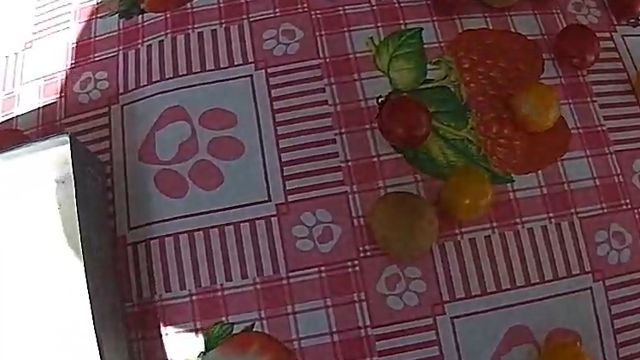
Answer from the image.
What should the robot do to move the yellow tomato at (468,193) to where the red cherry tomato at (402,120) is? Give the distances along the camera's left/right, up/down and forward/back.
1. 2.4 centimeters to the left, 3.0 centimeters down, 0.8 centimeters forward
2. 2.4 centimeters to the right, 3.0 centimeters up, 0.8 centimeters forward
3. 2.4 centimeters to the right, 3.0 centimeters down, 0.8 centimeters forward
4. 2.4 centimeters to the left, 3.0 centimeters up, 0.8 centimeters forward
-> 4. 2.4 centimeters to the left, 3.0 centimeters up, 0.8 centimeters forward
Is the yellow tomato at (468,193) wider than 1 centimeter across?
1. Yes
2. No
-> 1. Yes
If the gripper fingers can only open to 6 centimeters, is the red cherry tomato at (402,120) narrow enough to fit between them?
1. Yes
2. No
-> 1. Yes
